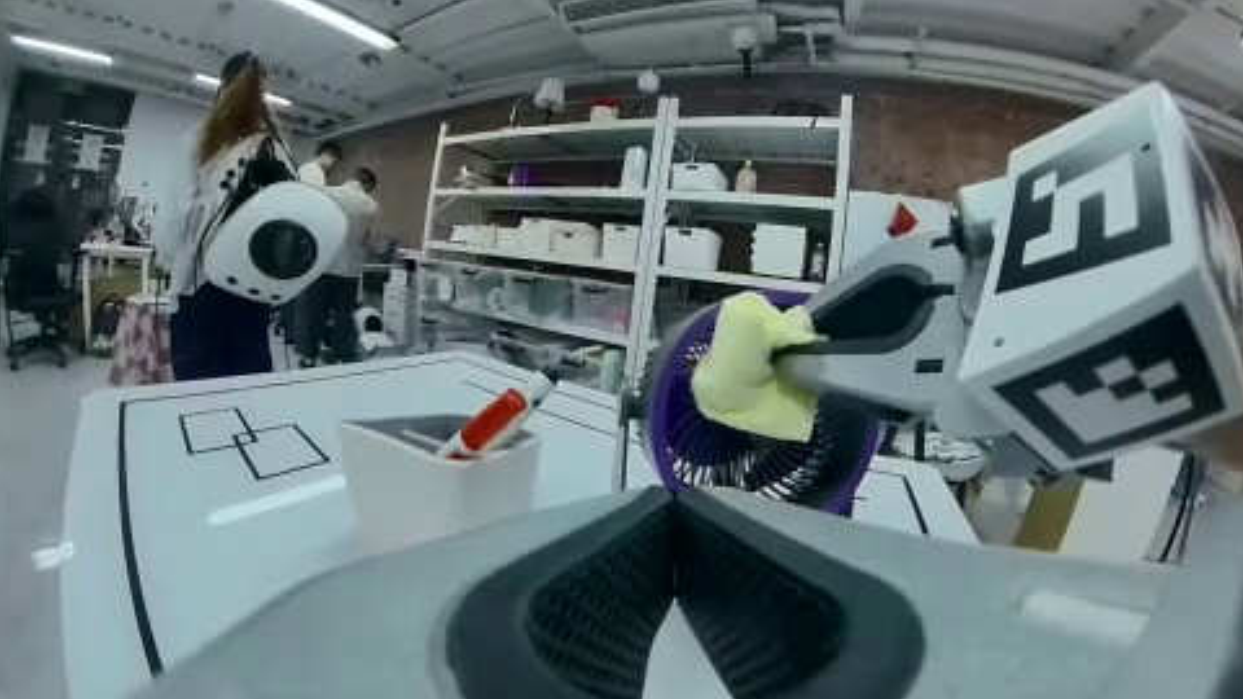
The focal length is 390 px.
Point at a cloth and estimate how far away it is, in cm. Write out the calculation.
Location: (747, 361)
Opposite edges: (744, 430), (779, 311)
Size in the image = sqrt((779 - 744)**2 + (430 - 311)**2) = 124 px
Real size ~ 6.9 cm
Distance from the camera = focal length * real size / size in the image = 390 * 6.9 / 124 = 21.7 cm
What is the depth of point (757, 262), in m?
2.051
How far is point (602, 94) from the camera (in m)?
3.123
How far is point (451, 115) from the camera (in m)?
3.695
